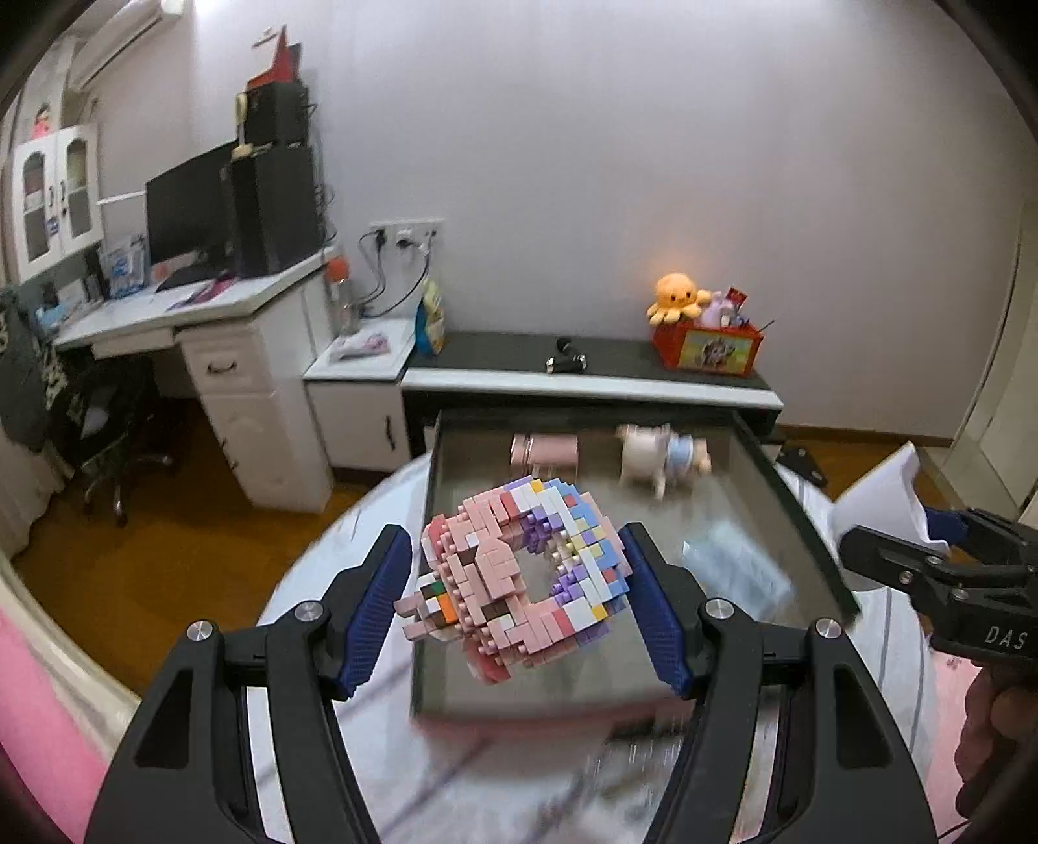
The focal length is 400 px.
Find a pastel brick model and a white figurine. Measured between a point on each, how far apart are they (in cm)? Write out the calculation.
Pastel brick model: at (470, 596), depth ~ 9.3 cm
White figurine: at (657, 455), depth ~ 31.6 cm
Gap across the image ~ 13.4 cm
Depth gap = 31.6 - 9.3 = 22.3 cm
Total distance = sqrt(gap across the image**2 + depth gap**2) = sqrt(13.4**2 + 22.3**2) = 26.0 cm
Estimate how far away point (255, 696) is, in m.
0.17
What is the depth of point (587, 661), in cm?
21.6
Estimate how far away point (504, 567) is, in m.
0.10
